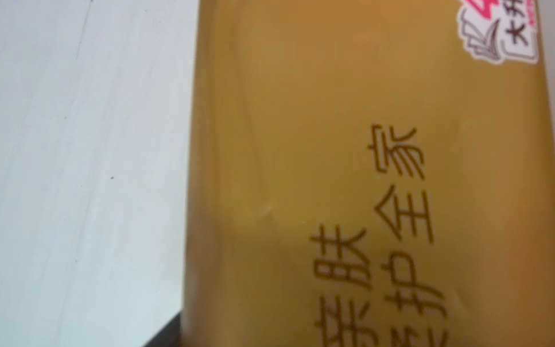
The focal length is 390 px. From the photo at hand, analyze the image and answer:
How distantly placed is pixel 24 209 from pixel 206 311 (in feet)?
0.516

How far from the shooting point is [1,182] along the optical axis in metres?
0.207

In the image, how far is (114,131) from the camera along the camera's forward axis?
0.628 feet

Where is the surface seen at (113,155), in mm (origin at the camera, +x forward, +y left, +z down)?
(190, 68, -9)

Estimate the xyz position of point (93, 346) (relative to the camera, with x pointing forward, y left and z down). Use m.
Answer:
(0.180, 0.066, 0.059)

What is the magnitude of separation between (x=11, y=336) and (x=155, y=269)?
0.201 ft

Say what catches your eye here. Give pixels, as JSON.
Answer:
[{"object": "gold tissue pack", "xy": [369, 123]}]

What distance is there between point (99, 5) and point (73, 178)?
0.078 metres

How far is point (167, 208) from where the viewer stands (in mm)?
178

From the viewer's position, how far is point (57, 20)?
0.211 meters

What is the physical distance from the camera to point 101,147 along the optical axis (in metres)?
0.192

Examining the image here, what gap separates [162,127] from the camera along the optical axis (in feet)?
0.603

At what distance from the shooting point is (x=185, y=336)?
3.09 inches

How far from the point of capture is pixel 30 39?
0.705ft
